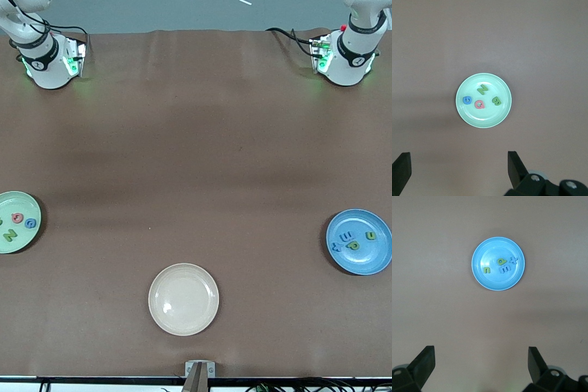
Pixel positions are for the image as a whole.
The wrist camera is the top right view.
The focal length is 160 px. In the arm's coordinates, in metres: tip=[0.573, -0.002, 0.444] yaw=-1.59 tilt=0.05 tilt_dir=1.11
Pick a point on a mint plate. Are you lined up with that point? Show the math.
Mint plate: pixel (473, 117)
Going straight down, the gripper lands at: (471, 99)
Gap right in the picture ≈ 0.008 m
Gap up in the picture ≈ -0.065 m
Picture right, in the arm's axes = (cos(yaw), sin(yaw)) = (cos(-1.59), sin(-1.59)) = (-0.019, -1.000)
Picture up, in the arm's axes = (-sin(yaw), cos(yaw)) = (1.000, -0.019)
Move = gap right × picture right + gap up × picture up = 0.008 × (-0.019, -1.000) + (-0.065) × (1.000, -0.019) = (-0.065, -0.007) m
Target = tip + move = (0.573, -0.002) + (-0.065, -0.007) = (0.508, -0.009) m
Distance to move = √((-0.065)² + (-0.007)²) = 0.065 m
Lined up (within 0.02 m)? 0.065 ≥ 0.02, so no
